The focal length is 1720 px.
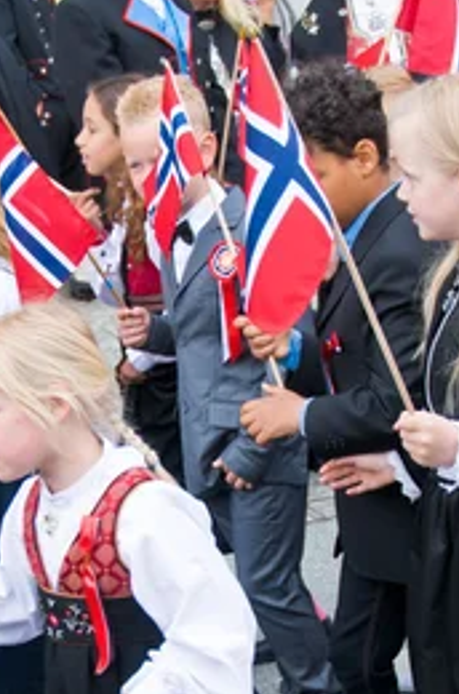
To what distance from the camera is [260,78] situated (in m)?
3.72

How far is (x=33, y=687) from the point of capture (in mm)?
4829

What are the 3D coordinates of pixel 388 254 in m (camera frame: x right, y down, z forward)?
(0.34, -0.19, 3.70)

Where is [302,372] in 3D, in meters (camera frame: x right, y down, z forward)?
(0.18, 0.06, 4.30)

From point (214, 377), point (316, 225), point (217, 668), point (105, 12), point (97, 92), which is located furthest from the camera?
point (105, 12)

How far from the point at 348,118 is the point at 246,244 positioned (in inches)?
14.1

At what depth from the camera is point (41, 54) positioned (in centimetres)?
879

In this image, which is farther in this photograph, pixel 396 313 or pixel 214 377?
pixel 214 377

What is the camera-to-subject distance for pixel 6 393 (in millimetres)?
3039

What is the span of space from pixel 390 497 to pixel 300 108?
884 millimetres

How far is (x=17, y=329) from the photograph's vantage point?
311cm

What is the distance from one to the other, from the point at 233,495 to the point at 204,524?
144cm

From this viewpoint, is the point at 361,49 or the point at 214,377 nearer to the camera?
the point at 214,377

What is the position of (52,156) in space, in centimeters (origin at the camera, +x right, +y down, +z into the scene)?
(-87, -93, 847)

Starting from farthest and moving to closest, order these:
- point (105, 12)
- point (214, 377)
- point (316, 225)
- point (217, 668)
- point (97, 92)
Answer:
point (105, 12)
point (97, 92)
point (214, 377)
point (316, 225)
point (217, 668)

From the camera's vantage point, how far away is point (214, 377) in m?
4.50

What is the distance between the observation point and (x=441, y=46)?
18.8 feet

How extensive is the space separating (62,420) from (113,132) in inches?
90.9

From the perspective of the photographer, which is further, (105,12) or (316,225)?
(105,12)

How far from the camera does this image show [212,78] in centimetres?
710

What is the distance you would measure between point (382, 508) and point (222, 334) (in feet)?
2.67

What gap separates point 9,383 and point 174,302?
159 centimetres

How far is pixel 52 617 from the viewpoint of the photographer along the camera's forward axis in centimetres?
314
